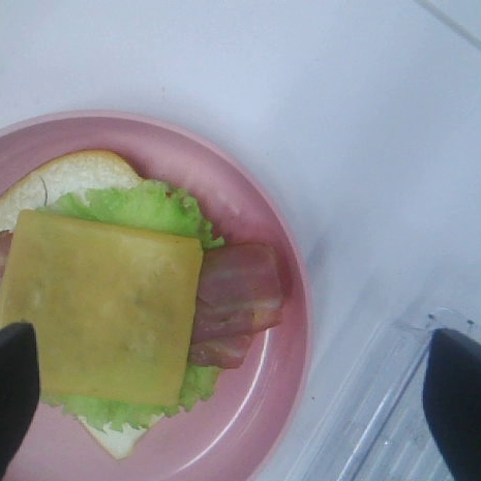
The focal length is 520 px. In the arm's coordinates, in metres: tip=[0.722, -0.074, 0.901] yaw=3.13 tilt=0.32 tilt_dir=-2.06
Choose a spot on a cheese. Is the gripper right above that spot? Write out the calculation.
Cheese: pixel (106, 292)
Going straight down, the gripper lands at: (190, 272)
Gap right in the picture: about -0.039 m
Gap up in the picture: about -0.008 m
Picture right, in the arm's axes = (cos(yaw), sin(yaw)) = (cos(3.13), sin(3.13)) = (-1.000, 0.012)
Picture up, in the arm's axes = (-sin(yaw), cos(yaw)) = (-0.012, -1.000)
Move = gap right * picture right + gap up * picture up = -0.039 * (-1.000, 0.012) + (-0.008) * (-0.012, -1.000) = (0.039, 0.008) m
Goal = tip + move = (0.722, -0.074) + (0.039, 0.008) = (0.761, -0.066) m
Distance to move = sqrt(0.039^2 + 0.008^2) = 0.040 m
Lined up (within 0.02 m)? 0.040 >= 0.02, so no
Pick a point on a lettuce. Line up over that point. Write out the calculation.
Lettuce: pixel (151, 206)
Going straight down, the gripper lands at: (190, 272)
Gap right in the picture: about -0.017 m
Gap up in the picture: about 0.031 m
Picture right, in the arm's axes = (cos(yaw), sin(yaw)) = (cos(3.13), sin(3.13)) = (-1.000, 0.012)
Picture up, in the arm's axes = (-sin(yaw), cos(yaw)) = (-0.012, -1.000)
Move = gap right * picture right + gap up * picture up = -0.017 * (-1.000, 0.012) + 0.031 * (-0.012, -1.000) = (0.017, -0.031) m
Goal = tip + move = (0.722, -0.074) + (0.017, -0.031) = (0.739, -0.105) m
Distance to move = sqrt(0.017^2 + (-0.031)^2) = 0.035 m
Already lined up (within 0.02 m)? 0.035 >= 0.02, so no
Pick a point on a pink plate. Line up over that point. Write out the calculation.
Pink plate: pixel (207, 450)
Going straight down, the gripper lands at: (190, 272)
Gap right in the picture: about 0.011 m
Gap up in the picture: about -0.098 m
Picture right, in the arm's axes = (cos(yaw), sin(yaw)) = (cos(3.13), sin(3.13)) = (-1.000, 0.012)
Picture up, in the arm's axes = (-sin(yaw), cos(yaw)) = (-0.012, -1.000)
Move = gap right * picture right + gap up * picture up = 0.011 * (-1.000, 0.012) + (-0.098) * (-0.012, -1.000) = (-0.010, 0.098) m
Goal = tip + move = (0.722, -0.074) + (-0.010, 0.098) = (0.712, 0.024) m
Distance to move = sqrt((-0.010)^2 + 0.098^2) = 0.099 m
Already lined up (within 0.02 m)? 0.099 >= 0.02, so no
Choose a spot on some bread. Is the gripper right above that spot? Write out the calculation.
Bread: pixel (81, 171)
Going straight down, the gripper lands at: (190, 272)
Gap right in the picture: about -0.051 m
Gap up in the picture: about 0.047 m
Picture right, in the arm's axes = (cos(yaw), sin(yaw)) = (cos(3.13), sin(3.13)) = (-1.000, 0.012)
Picture up, in the arm's axes = (-sin(yaw), cos(yaw)) = (-0.012, -1.000)
Move = gap right * picture right + gap up * picture up = -0.051 * (-1.000, 0.012) + 0.047 * (-0.012, -1.000) = (0.050, -0.048) m
Goal = tip + move = (0.722, -0.074) + (0.050, -0.048) = (0.772, -0.122) m
Distance to move = sqrt(0.050^2 + (-0.048)^2) = 0.069 m
Lined up (within 0.02 m)? 0.069 >= 0.02, so no
